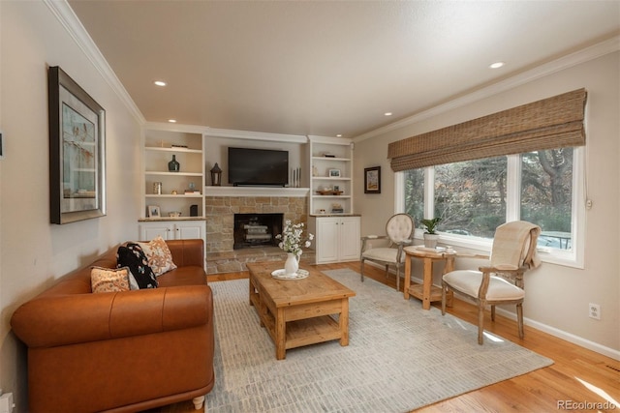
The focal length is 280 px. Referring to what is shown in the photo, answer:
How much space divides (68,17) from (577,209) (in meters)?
4.05

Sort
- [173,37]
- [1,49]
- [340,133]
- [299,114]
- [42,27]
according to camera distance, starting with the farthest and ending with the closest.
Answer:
[340,133]
[299,114]
[173,37]
[42,27]
[1,49]

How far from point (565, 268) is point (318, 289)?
7.15 feet

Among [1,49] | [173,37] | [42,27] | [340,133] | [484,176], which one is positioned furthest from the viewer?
[340,133]

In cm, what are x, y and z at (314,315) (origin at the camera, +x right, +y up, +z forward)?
(3, -87, 222)

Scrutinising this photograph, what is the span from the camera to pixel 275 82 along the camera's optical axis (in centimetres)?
291

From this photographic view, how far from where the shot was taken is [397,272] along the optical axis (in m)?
3.64

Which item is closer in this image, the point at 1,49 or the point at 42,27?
the point at 1,49

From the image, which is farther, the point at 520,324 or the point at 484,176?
the point at 484,176

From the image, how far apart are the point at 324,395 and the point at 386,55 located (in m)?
2.58

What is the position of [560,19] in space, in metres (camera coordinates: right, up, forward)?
(1.67, 1.25, 1.87)

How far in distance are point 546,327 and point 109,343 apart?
3411 millimetres

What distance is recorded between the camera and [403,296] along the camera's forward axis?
3.46m

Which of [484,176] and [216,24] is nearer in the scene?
[216,24]

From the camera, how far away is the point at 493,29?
1.96 metres

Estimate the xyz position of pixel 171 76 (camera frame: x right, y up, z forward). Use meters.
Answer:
(-1.36, 1.28, 2.75)

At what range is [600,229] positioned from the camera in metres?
2.23

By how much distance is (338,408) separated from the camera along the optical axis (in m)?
1.62

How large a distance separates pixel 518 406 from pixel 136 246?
3.03 meters

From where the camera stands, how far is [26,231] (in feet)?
4.64

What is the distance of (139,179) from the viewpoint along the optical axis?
4.21 m

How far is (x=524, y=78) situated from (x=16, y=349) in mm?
4192

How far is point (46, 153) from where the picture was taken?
1.60m
